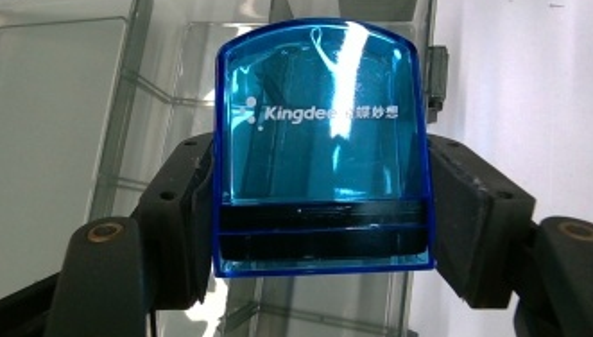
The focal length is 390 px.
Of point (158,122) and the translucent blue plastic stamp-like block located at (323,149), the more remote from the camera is point (158,122).
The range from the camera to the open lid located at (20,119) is 0.226 metres.
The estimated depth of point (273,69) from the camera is 0.083 metres.
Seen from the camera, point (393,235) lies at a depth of 0.083 metres.
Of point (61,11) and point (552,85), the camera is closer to point (552,85).
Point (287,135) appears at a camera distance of 0.083 metres.
